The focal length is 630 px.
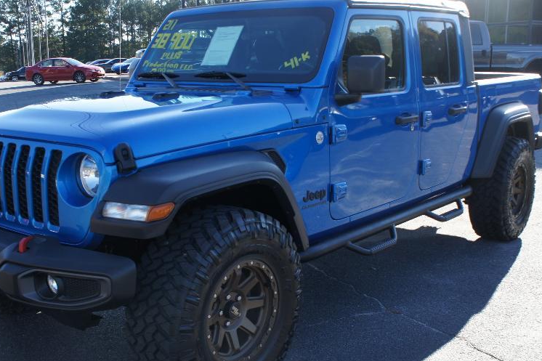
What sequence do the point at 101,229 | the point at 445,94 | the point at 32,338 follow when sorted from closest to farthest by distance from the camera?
the point at 101,229, the point at 32,338, the point at 445,94

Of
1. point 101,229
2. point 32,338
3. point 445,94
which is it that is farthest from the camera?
point 445,94

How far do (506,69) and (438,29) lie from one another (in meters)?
15.6

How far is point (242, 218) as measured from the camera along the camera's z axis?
2869 millimetres

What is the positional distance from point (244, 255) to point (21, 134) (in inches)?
46.4

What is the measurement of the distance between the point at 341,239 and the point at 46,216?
5.59 feet

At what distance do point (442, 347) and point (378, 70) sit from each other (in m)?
1.61

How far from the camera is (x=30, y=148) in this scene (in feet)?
9.47

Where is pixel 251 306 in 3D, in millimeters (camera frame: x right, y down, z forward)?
(-94, 611, 3058)

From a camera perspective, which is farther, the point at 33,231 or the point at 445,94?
the point at 445,94

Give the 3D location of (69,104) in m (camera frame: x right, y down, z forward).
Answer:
(-1.07, -0.40, 3.35)

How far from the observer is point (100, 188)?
2666 mm

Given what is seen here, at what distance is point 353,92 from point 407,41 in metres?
0.92

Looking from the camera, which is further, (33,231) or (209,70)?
(209,70)

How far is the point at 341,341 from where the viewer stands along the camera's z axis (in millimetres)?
3679

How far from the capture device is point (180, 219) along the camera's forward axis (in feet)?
9.36

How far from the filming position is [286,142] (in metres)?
3.31

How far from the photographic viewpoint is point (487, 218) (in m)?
5.36

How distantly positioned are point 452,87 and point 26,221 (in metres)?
3.17

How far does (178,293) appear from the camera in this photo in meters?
2.62

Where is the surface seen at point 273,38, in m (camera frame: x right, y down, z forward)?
(0.01, -0.86, 3.88)

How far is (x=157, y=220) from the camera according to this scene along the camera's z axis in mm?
2553

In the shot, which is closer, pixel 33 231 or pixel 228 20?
pixel 33 231
